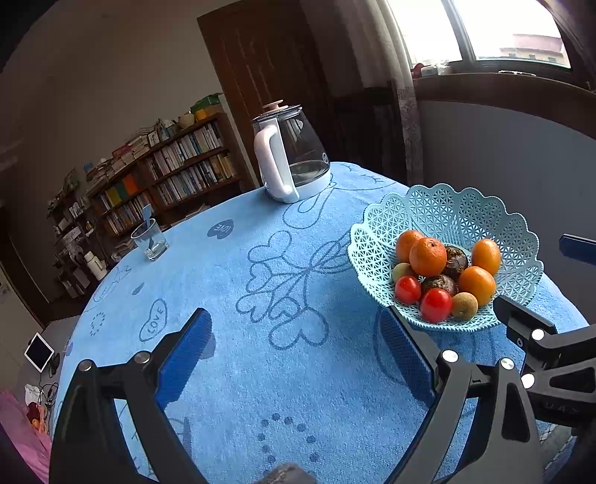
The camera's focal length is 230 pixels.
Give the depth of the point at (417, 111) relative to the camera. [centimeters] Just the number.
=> 82.6
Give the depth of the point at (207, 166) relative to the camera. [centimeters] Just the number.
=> 165.5
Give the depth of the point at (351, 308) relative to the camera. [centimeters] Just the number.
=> 22.4
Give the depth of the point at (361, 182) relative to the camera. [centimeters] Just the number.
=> 43.6
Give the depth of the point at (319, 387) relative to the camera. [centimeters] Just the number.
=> 16.7
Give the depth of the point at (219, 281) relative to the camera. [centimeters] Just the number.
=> 32.3
